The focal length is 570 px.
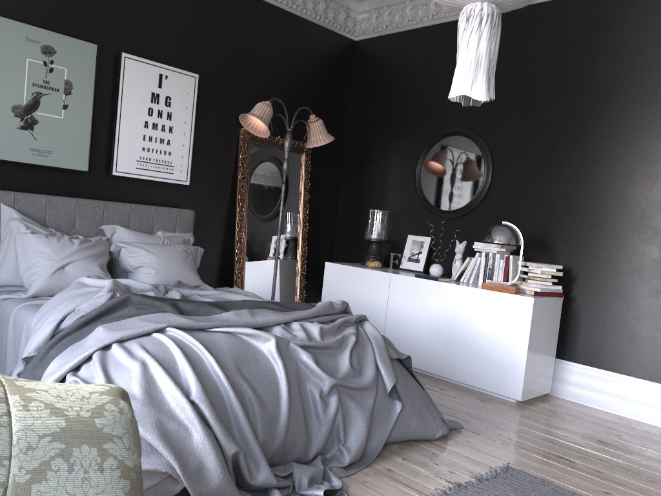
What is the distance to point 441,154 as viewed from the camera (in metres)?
5.95

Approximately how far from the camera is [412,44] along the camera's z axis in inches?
248

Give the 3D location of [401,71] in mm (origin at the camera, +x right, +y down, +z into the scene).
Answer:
(797, -2101, 6398)

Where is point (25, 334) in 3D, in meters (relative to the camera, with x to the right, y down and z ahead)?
(-1.86, 0.46, 3.50)

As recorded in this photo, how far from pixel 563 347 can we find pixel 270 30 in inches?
168

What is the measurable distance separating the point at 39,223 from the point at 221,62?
2.36m

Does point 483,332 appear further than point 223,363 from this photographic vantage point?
Yes

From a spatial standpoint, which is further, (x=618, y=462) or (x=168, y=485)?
(x=618, y=462)

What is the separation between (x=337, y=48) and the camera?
672cm

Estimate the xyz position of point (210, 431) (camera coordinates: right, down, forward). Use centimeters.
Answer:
(-52, 74, 248)

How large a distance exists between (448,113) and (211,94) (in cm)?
242

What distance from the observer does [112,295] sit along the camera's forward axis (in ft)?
11.0

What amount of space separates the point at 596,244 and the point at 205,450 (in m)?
3.81

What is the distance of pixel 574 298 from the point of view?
4.98m

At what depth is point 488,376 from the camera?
4.81m

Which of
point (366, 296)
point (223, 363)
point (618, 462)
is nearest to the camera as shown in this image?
point (223, 363)

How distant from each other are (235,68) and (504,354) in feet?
12.4

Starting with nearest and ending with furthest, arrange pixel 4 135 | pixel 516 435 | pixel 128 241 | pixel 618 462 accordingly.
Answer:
pixel 618 462
pixel 516 435
pixel 4 135
pixel 128 241

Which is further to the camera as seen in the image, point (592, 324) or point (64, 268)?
point (592, 324)

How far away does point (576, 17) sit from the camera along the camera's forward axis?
5033 millimetres

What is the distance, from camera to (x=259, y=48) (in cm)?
595

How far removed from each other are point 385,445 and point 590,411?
7.06ft

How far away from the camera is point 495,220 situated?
553 centimetres
